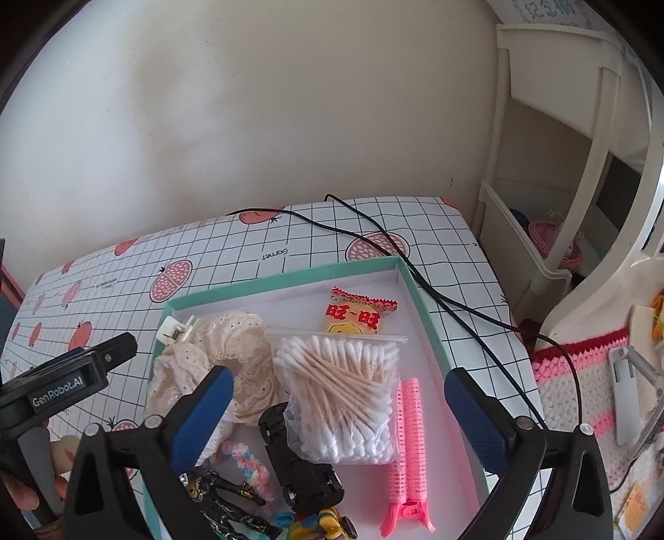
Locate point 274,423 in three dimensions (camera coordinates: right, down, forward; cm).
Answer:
(-3.9, 8.1, 14.1)

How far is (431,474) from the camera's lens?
131 mm

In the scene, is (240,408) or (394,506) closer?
(394,506)

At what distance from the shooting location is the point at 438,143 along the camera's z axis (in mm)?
323

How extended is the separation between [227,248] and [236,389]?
8.03 inches

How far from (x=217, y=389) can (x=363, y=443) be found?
7.4cm

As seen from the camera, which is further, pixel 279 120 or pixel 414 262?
pixel 279 120

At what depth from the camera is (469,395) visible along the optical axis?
0.08 m

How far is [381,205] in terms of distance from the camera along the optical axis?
0.32 m

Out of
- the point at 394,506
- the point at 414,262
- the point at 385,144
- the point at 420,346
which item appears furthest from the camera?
the point at 385,144

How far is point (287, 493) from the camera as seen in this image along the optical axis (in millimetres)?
113

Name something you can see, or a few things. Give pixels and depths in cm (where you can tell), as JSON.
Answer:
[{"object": "white hair clip", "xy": [177, 328], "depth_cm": 17.2}, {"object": "cream lace scrunchie", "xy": [244, 365]}, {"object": "box", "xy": [289, 276], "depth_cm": 22.0}, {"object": "black cable", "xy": [456, 306]}, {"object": "pastel bracelet", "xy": [249, 461]}, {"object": "black toy car", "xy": [298, 461], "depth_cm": 12.5}]

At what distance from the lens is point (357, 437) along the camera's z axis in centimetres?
11.1

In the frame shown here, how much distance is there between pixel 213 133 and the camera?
0.31 metres

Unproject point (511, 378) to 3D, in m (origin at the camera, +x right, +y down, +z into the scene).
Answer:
(0.138, 0.068, 0.161)

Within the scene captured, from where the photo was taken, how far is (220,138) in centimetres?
31.5

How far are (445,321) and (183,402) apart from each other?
0.661 ft

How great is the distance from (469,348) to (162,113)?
0.51 m
